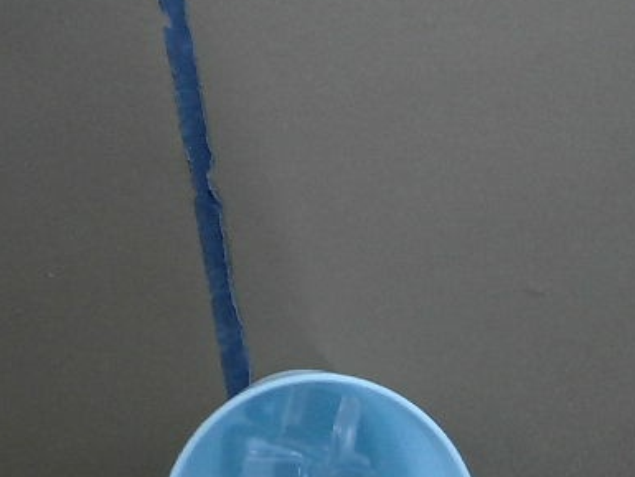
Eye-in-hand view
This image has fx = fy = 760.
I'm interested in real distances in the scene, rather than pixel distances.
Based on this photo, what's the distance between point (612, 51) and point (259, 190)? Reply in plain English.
The 3D distance between point (612, 51) and point (259, 190) comes to 13.5 cm.
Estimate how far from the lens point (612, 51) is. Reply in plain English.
The depth of point (612, 51) is 27.8 cm.
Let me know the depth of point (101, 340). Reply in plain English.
The distance from the camera to point (101, 340) is 26.3 cm.
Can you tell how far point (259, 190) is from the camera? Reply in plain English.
Point (259, 190) has a depth from the camera of 26.9 cm.
